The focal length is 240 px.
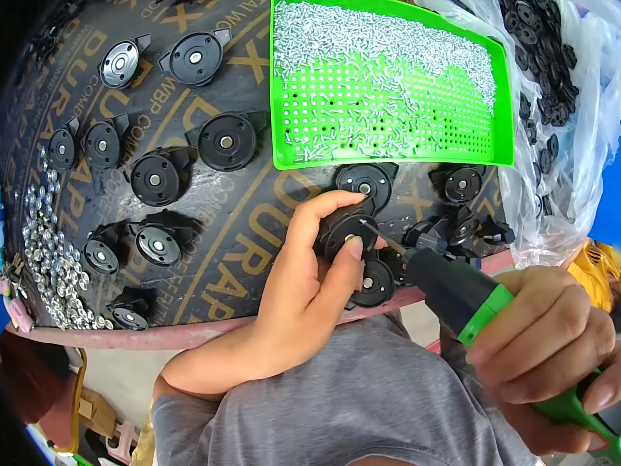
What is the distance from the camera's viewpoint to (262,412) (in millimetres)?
150

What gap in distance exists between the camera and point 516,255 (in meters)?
0.257

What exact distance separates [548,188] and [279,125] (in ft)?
1.410

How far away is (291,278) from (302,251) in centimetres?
1.8

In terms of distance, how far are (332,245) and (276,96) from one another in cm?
11.9

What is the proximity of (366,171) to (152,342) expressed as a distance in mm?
279

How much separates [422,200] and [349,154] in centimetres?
9.4

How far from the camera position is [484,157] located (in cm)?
20.2

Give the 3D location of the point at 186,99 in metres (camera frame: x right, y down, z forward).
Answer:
(-0.105, -0.108, 0.155)

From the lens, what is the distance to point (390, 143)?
18.2 centimetres

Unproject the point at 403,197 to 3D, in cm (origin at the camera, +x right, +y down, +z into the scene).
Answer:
(8.7, -3.4, 21.3)

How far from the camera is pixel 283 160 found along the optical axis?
6.79 inches

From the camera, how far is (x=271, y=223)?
0.656 ft

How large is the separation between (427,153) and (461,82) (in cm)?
9.6

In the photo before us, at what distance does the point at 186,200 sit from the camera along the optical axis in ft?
0.591

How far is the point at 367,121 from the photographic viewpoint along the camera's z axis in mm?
173

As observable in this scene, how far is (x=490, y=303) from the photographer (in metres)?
0.076

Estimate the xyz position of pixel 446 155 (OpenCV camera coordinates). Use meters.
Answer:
(0.130, -0.076, 0.196)
